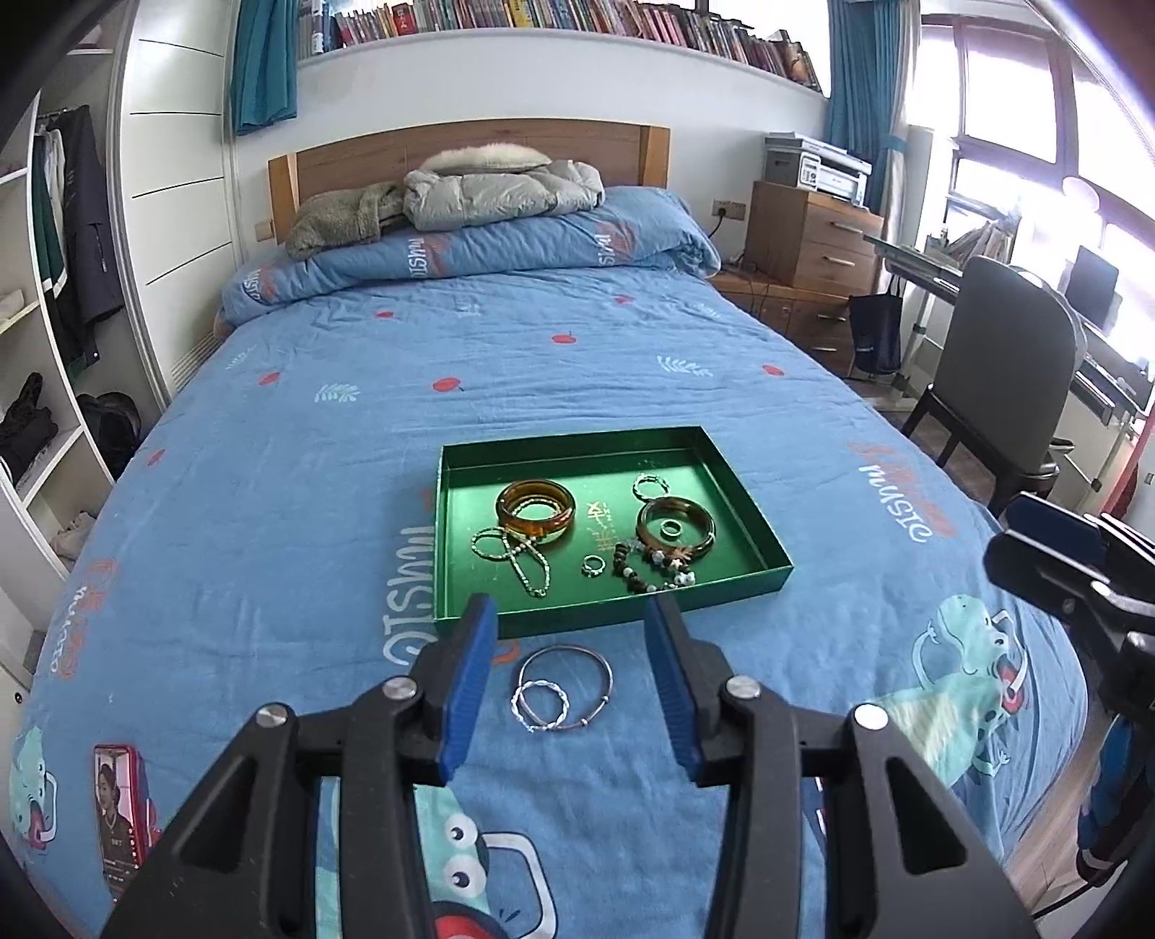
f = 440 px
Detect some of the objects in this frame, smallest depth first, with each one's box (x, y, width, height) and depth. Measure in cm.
1. beaded bracelet: [613, 542, 83, 52], 37.7 cm
2. silver ring: [581, 554, 25, 24], 38.7 cm
3. green tray: [435, 427, 358, 211], 39.5 cm
4. brown bangle: [636, 496, 80, 65], 43.6 cm
5. brown bangle: [495, 480, 80, 58], 43.9 cm
6. grey puffer jacket: [404, 160, 200, 71], 99.9 cm
7. white printer: [762, 133, 110, 74], 127.2 cm
8. wooden drawer cabinet: [744, 181, 138, 116], 138.3 cm
9. wooden drawer cabinet: [787, 300, 67, 76], 165.7 cm

